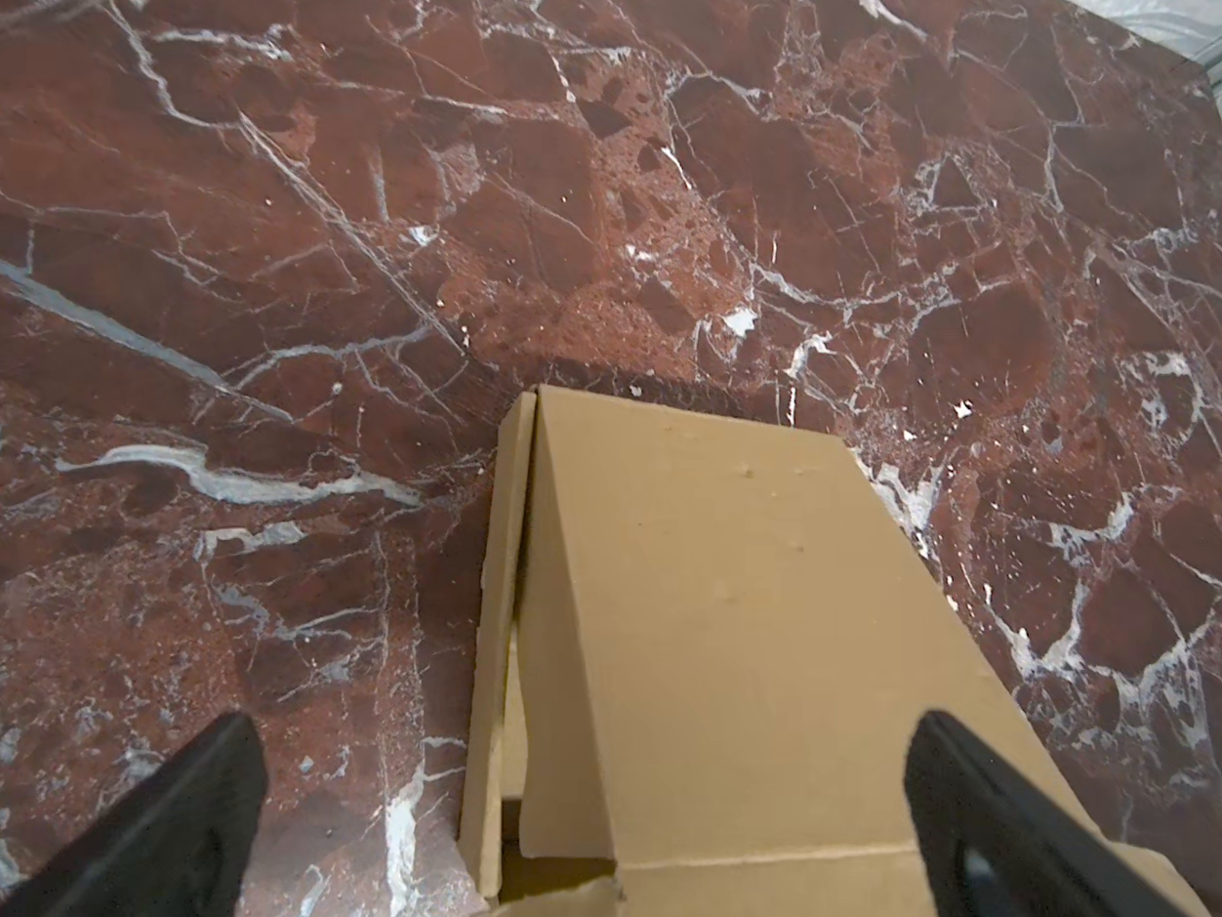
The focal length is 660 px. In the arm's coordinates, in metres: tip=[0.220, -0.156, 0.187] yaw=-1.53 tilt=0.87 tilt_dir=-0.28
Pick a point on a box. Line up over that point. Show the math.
Box: pixel (721, 635)
Where the gripper would land: (410, 683)
Offset right in the picture ≈ 0.073 m
Offset up in the picture ≈ 0.016 m
Picture right, in the arm's axes = (cos(yaw), sin(yaw)) = (cos(-1.53), sin(-1.53)) = (0.041, -0.999)
Picture up, in the arm's axes = (-sin(yaw), cos(yaw)) = (0.999, 0.041)
Move = offset right × picture right + offset up × picture up = 0.073 × (0.041, -0.999) + 0.016 × (0.999, 0.041) = (0.019, -0.072) m
Goal = tip + move = (0.220, -0.156) + (0.019, -0.072) = (0.239, -0.228) m
Length of the move = √(0.019² + (-0.072)²) = 0.074 m
Lined up to begin with (within 0.02 m)? 0.074 ≥ 0.02, so no
